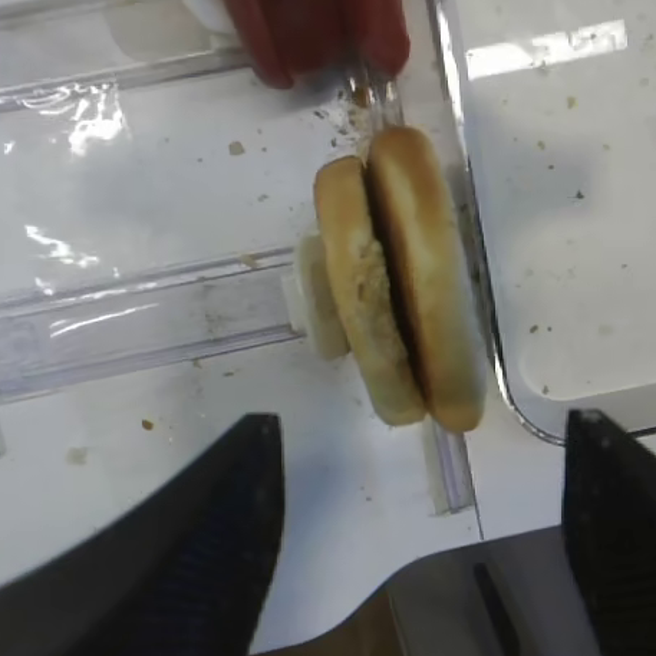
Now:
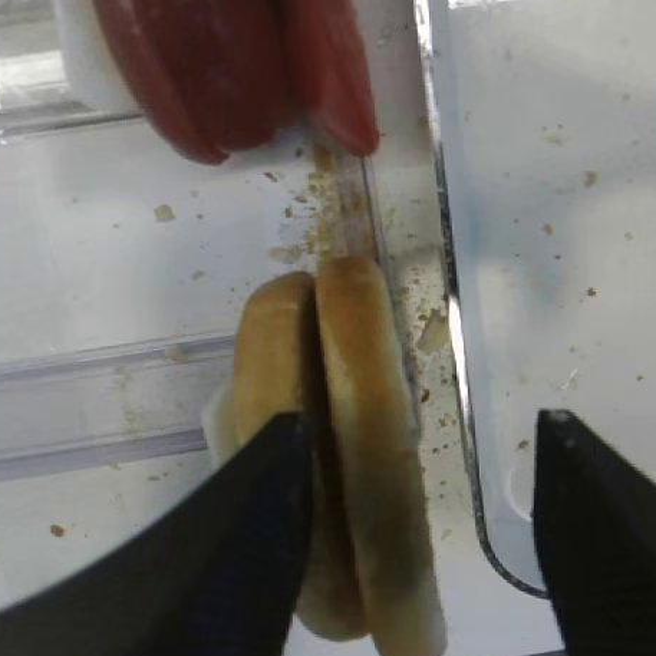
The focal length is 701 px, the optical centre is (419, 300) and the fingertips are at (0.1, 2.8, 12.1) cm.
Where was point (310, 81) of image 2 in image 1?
[360, 12]
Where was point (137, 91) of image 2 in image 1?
[234, 14]
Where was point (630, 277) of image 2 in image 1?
[610, 181]
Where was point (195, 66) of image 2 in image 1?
out of view
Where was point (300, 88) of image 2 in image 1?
[352, 21]
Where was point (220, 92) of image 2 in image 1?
[292, 21]
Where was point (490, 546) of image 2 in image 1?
[513, 399]
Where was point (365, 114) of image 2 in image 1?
[402, 23]
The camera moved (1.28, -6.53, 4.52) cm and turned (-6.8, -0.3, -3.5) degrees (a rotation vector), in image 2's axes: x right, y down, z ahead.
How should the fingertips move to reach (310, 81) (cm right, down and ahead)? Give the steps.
In image 1: (360, 12)
Lens distortion: small
Corrected for the turn = (360, 12) rotated by (6.8, 0.3, 3.5) degrees = (382, -94)
Shift in y = -94 − 81 = -175 px
Pixels from centre = -94 − 300 = -394 px
Depth = (focal length × move down − pixels from centre × move ahead) ÷ shift = (701 × (-6.53) − (-394) × 4.52) ÷ (-175) = (-4577.53 − (-1780.88)) ÷ (-175) = -2796.65 ÷ (-175) = 16.0 cm
Right of the camera = (x − centre x) × depth ÷ focal length = (310 − 419) × 16.0 ÷ 701 = -2.5 cm
Down from the camera = (y − centre y) × depth ÷ focal length = (81 − 300) × 16.0 ÷ 701 = -5.0 cm
Offset = (right, down, depth) − fingertips = (-2.5, -5.0, 16.0) − (0.1, 2.8, 12.1) = (-2.6, -7.8, 3.9) cm
Between the fingers? no
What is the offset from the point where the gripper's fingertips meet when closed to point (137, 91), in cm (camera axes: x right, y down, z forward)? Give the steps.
In image 1: (234, 14)
Lens distortion: small
Corrected for the turn = (234, 14) rotated by (6.8, 0.3, 3.5) degrees = (249, -100)
Shift in y = -100 − 91 = -191 px
Pixels from centre = -100 − 300 = -400 px
Depth = (focal length × move down − pixels from centre × move ahead) ÷ shift = (701 × (-6.53) − (-400) × 4.52) ÷ (-191) = (-4577.53 − (-1808)) ÷ (-191) = -2769.53 ÷ (-191) = 14.5 cm
Right of the camera = (x − centre x) × depth ÷ focal length = (137 − 419) × 14.5 ÷ 701 = -5.8 cm
Down from the camera = (y − centre y) × depth ÷ focal length = (91 − 300) × 14.5 ÷ 701 = -4.3 cm
Offset = (right, down, depth) − fingertips = (-5.8, -4.3, 14.5) − (0.1, 2.8, 12.1) = (-5.9, -7.1, 2.4) cm
Between the fingers? no
